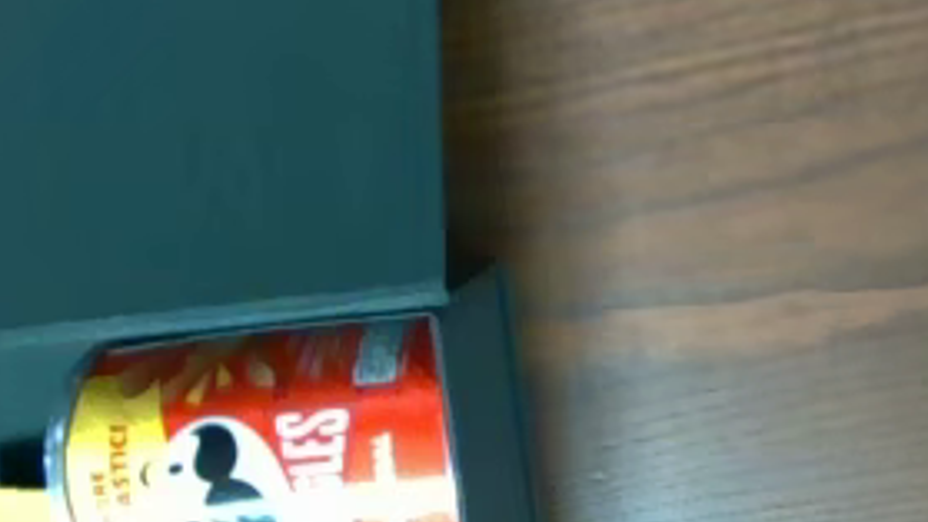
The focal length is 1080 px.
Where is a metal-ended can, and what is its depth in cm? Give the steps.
Position in the image: (251, 460)
Opposite edges: (50, 488), (446, 439)
Size in the image = sqrt((446 - 50)^2 + (488 - 439)^2) = 399 px
True size ≈ 9.8 cm
Depth = focal length * true size / size in the image = 1080 * 9.8 / 399 = 26.5 cm
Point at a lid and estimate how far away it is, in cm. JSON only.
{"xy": [58, 124], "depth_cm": 25.8}
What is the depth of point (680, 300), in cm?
31.2
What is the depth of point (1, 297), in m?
0.25
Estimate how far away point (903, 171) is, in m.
0.30
